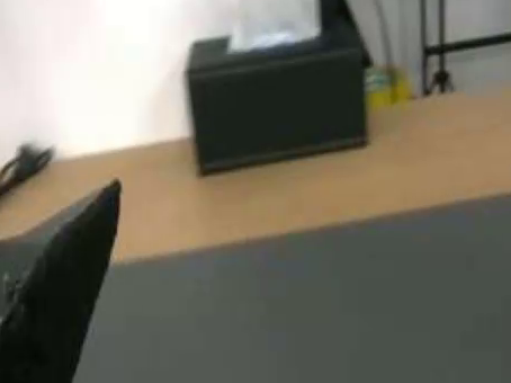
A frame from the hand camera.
1. Looking at this picture, how long is the black tissue box?
1. 29.6 inches 2. 58.2 inches 3. 7.6 inches 4. 15.0 inches
3. 7.6 inches
